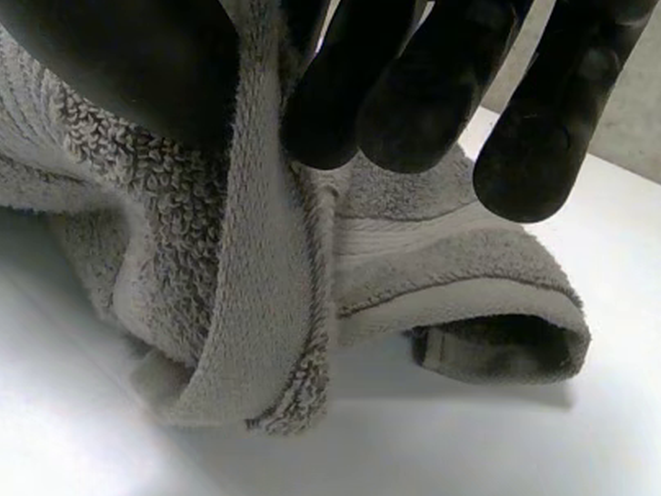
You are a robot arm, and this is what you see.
From the lens, point (x=647, y=112) is about 58.3 cm away.
From the lens, point (x=622, y=177) is about 57.4 cm away.
The distance from point (x=526, y=374) to point (x=622, y=177) is 40.2 cm.
Between point (x=526, y=374) and point (x=604, y=300), the one more in the foreground is point (x=526, y=374).
From the camera's viewpoint, the farther of point (x=660, y=23) and point (x=149, y=460) is point (x=660, y=23).
From the lens, point (x=575, y=473) is about 21.2 cm away.
Between point (x=647, y=112) and point (x=604, y=300), the distance is 32.7 cm.
